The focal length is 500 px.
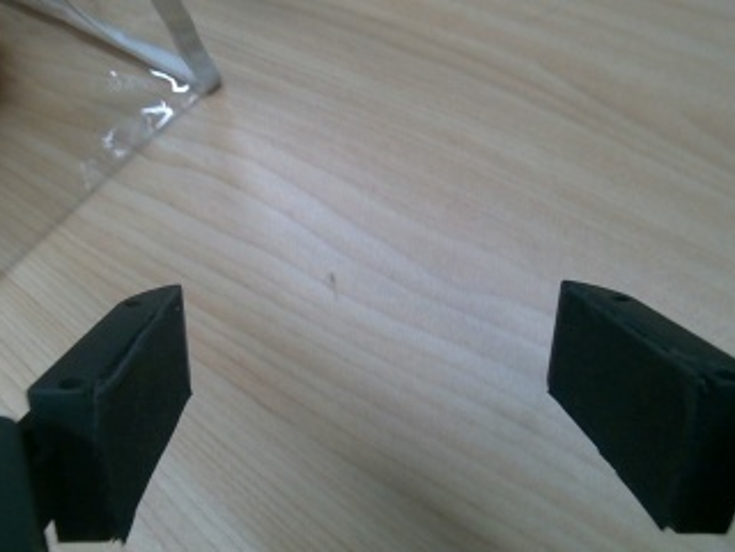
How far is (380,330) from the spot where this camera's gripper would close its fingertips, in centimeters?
5.3

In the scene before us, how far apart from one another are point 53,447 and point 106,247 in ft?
0.449

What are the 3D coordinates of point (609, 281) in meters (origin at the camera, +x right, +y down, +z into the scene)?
(0.080, 0.002, 0.173)

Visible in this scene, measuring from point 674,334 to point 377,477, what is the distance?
92mm

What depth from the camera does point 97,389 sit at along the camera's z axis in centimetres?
6.1

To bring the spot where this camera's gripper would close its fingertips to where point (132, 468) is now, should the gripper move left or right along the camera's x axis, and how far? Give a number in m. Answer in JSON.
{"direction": "left", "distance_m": 0.034}

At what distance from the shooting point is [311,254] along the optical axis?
0.178m

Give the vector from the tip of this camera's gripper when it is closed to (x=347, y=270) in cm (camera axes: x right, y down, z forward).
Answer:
(-0.7, -0.8, 6.3)

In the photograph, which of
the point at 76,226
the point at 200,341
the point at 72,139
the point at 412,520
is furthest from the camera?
the point at 72,139

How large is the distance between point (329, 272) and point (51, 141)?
0.458ft

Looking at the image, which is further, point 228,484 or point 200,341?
point 200,341

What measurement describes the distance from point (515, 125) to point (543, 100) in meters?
0.019

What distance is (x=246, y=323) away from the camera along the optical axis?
0.544 feet

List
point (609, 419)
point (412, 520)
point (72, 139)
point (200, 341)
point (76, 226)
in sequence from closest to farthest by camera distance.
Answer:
point (609, 419) → point (412, 520) → point (200, 341) → point (76, 226) → point (72, 139)

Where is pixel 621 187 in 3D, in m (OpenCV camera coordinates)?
(0.093, -0.032, 0.191)

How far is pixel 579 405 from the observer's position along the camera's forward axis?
9.4cm

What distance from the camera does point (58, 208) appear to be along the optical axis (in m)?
0.189

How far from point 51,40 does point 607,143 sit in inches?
10.32

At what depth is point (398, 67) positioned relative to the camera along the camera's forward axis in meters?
0.222

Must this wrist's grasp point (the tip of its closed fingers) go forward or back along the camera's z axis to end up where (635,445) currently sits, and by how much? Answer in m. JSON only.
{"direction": "back", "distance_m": 0.032}

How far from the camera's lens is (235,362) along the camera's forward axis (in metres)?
0.160

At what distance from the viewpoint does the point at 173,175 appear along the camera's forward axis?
0.195 m

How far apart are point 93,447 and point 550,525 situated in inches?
4.87

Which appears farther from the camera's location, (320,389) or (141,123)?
(141,123)

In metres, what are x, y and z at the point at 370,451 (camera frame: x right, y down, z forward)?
(0.001, 0.052, 0.147)

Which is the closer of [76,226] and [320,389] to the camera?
[320,389]

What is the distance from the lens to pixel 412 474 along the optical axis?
5.68 inches
